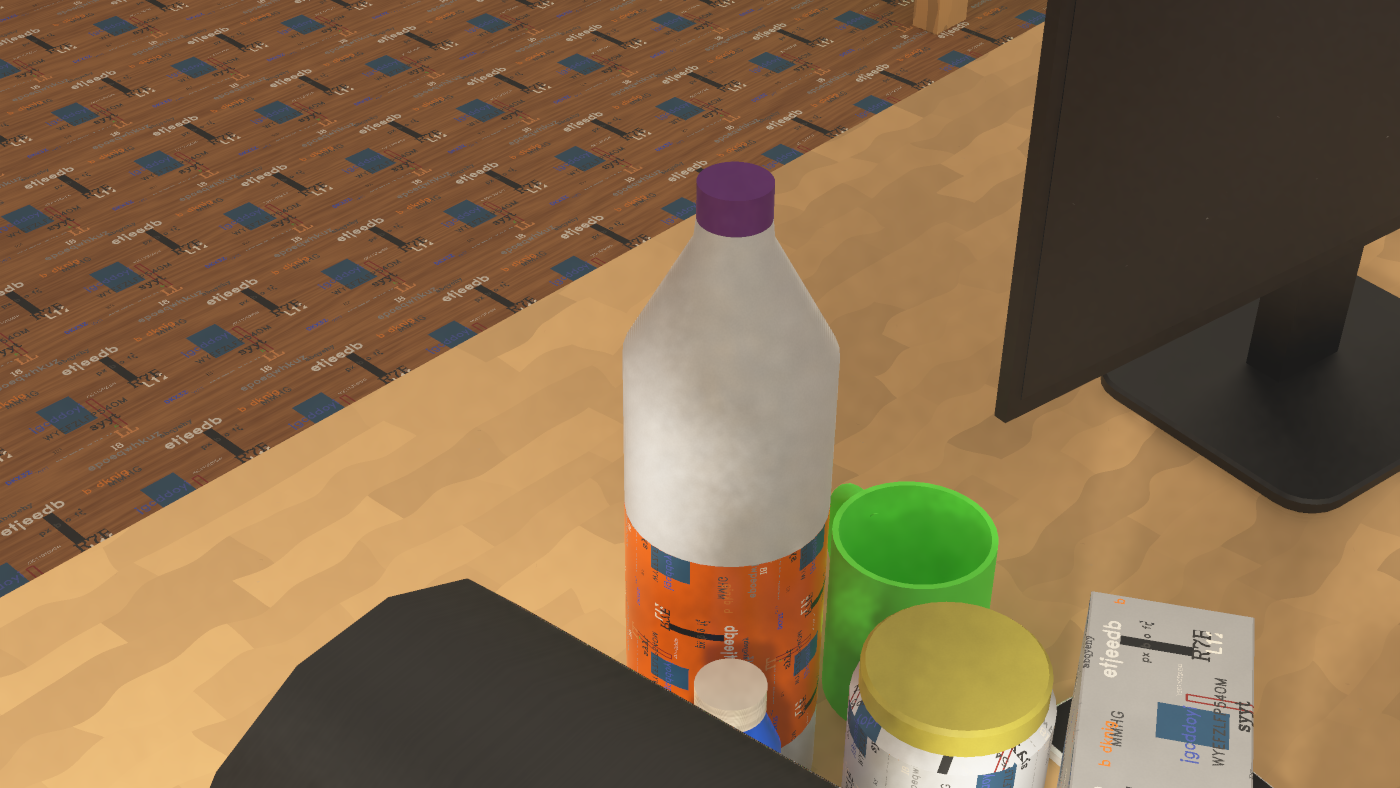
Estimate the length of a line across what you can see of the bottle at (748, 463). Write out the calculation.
Actual size ≈ 8.5 cm
Edge pixels: (624, 455), (832, 469)
Size in pixels = √((832 − 624)² + (469 − 455)²) = 208 px
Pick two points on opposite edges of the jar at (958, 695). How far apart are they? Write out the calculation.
Actual size ≈ 8.4 cm
Edge pixels: (849, 695), (1053, 695)
Size in pixels = 1053 − 849 = 204 px
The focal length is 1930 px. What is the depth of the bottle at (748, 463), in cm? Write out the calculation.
Depth = focal length × actual size / size in pixels = 1930 × 8.5 / 208 = 78.9 cm
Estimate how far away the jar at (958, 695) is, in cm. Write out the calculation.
Depth = focal length × actual size / size in pixels = 1930 × 8.4 / 204 = 79.5 cm
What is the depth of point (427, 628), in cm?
36.6
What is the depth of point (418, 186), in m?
2.722
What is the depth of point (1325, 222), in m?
1.071
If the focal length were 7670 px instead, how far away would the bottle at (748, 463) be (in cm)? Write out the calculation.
Depth = focal length × actual size / size in pixels = 7670 × 8.5 / 208 = 313.4 cm
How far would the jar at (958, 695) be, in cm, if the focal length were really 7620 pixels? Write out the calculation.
Depth = focal length × actual size / size in pixels = 7620 × 8.4 / 204 = 313.8 cm
